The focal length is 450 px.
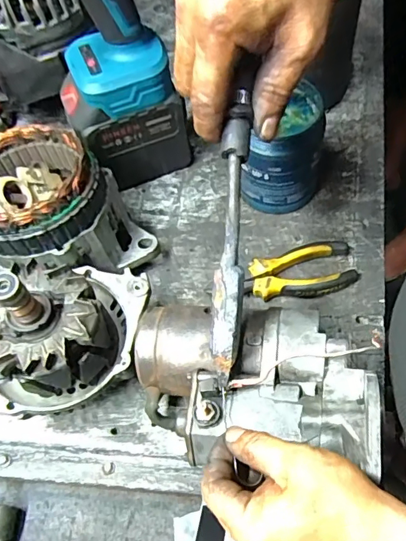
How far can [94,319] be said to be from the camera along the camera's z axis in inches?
15.25

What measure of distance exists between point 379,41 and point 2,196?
21.03 inches

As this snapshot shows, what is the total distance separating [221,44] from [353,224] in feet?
0.94

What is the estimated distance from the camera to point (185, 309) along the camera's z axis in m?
0.40

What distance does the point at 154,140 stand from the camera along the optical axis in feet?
1.82

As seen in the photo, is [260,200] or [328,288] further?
[260,200]

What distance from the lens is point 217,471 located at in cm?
28.0

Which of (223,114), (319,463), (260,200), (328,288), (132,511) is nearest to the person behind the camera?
(319,463)

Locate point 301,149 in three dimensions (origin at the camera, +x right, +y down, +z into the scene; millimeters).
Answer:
(101, -106, 481)

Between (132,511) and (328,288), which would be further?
(328,288)

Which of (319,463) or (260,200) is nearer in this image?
(319,463)

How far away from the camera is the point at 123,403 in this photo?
0.44 m

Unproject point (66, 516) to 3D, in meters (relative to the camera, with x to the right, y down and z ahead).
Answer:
(-0.133, 0.242, 0.412)

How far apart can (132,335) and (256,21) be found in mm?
248

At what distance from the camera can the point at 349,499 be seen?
234 millimetres

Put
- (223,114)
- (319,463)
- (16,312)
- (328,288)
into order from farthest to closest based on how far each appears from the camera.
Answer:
1. (328,288)
2. (16,312)
3. (223,114)
4. (319,463)

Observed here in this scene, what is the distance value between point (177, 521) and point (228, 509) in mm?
166

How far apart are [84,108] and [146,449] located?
33.6cm

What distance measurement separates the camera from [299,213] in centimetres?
54.0

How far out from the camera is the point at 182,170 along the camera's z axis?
59.3cm

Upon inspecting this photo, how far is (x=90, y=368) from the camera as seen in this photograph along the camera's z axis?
1.335 feet

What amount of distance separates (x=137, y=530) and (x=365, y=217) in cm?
41.6

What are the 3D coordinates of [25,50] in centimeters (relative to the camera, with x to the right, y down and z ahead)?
(-17.1, -20.1, 55.4)
